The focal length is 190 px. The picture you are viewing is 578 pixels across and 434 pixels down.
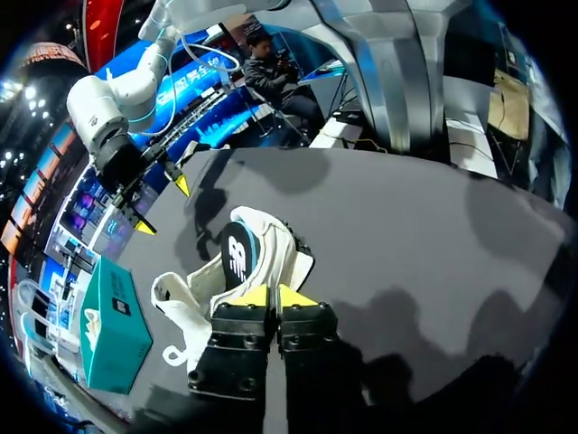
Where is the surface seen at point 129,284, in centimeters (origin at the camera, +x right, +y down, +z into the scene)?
(-50.9, 22.6, 45.3)

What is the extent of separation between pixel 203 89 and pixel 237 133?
0.938 meters

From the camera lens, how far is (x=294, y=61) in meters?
1.515

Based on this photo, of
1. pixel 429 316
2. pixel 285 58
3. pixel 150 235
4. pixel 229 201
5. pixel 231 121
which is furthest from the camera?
pixel 231 121

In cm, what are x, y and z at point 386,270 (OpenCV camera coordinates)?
(13.3, 7.0, 21.3)

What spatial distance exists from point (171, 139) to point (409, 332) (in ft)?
8.418

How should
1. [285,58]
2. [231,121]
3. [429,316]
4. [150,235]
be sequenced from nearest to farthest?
[429,316]
[150,235]
[285,58]
[231,121]

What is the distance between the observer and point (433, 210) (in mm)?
220

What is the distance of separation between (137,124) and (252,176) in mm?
329

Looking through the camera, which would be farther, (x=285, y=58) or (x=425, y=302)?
(x=285, y=58)

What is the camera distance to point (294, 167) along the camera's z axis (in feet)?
1.378

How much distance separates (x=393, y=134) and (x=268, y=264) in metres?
0.609

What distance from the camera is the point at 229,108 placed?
2263 mm

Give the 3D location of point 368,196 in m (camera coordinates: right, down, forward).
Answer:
(0.141, -0.032, 0.289)

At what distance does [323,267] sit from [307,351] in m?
0.203

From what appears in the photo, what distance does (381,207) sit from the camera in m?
0.268

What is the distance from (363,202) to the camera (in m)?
0.288

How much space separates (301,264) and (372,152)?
0.863 feet

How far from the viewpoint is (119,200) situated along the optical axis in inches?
9.35

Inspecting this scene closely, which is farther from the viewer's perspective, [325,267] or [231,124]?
[231,124]

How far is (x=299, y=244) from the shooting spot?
11.39 inches

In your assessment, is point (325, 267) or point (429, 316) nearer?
point (429, 316)

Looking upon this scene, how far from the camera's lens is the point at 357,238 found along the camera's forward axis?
0.260m
